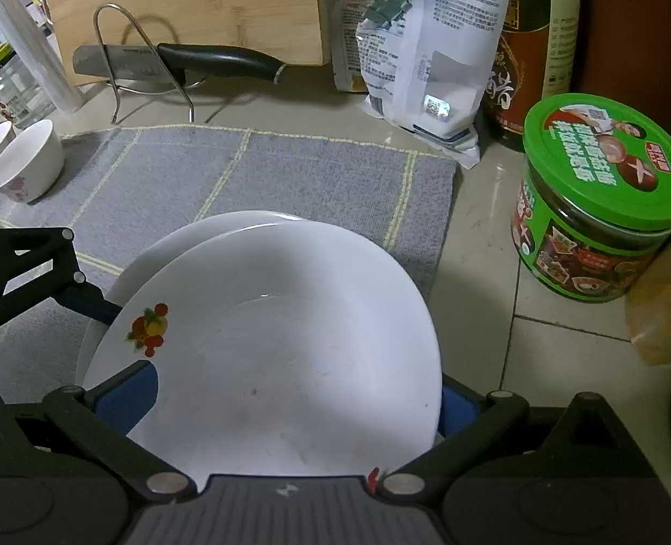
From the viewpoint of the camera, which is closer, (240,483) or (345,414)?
(240,483)

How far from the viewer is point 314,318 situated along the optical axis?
0.559 feet

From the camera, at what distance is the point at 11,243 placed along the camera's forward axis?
16.0 cm

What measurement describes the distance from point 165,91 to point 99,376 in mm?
383

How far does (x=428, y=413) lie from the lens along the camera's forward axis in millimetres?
109

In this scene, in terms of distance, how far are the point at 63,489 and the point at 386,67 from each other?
296 millimetres

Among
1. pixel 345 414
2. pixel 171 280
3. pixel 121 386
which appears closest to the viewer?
pixel 121 386

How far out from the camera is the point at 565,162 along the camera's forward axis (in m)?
0.164

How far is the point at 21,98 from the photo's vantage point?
0.442 m

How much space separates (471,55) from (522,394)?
19.7 centimetres

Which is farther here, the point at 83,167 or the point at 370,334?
the point at 83,167

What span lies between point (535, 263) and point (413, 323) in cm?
12.2

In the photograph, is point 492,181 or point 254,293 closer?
point 254,293

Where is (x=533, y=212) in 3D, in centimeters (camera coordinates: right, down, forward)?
(10.6, -3.1, 19.3)

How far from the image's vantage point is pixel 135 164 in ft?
1.144

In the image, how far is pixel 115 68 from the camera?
0.346m

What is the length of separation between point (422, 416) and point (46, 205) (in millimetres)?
430

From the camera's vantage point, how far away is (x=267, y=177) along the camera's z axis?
0.982 feet

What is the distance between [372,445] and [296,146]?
24.8cm

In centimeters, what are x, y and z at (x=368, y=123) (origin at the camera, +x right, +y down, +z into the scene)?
(2.9, -12.2, 31.4)

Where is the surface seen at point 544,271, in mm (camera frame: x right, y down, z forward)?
(121, -1, 208)

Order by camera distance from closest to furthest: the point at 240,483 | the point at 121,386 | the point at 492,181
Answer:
the point at 240,483 → the point at 121,386 → the point at 492,181

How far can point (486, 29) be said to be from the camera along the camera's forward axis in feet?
0.630
